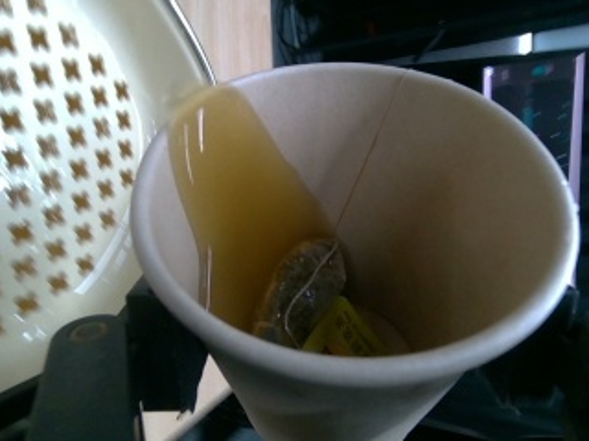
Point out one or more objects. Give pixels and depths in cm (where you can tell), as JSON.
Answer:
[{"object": "tea bag", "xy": [304, 283]}, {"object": "paper cup", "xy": [422, 239]}, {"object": "perforated strainer", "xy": [10, 184], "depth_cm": 12.2}]

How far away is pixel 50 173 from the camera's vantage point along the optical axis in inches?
5.22

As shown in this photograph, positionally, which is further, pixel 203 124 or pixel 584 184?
pixel 584 184

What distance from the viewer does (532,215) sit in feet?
0.238

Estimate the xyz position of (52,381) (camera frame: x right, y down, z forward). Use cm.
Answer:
(-3.4, 2.3, 5.6)

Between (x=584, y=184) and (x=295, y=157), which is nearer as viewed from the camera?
(x=295, y=157)

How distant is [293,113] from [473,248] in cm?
5.3

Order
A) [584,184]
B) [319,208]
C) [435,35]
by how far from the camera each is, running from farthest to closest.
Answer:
1. [584,184]
2. [435,35]
3. [319,208]

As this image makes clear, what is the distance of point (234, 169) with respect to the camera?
0.313 feet

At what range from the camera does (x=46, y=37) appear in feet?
0.428

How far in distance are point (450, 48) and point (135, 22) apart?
1935 mm

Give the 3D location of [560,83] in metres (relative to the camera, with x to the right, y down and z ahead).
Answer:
(1.133, -0.585, 1.682)

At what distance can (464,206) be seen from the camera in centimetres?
9.1

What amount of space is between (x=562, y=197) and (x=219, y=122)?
0.220ft

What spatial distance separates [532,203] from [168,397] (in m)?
0.077

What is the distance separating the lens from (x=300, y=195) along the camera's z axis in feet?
0.408

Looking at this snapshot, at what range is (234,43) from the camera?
0.398m

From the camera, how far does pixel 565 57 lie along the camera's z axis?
1664 mm
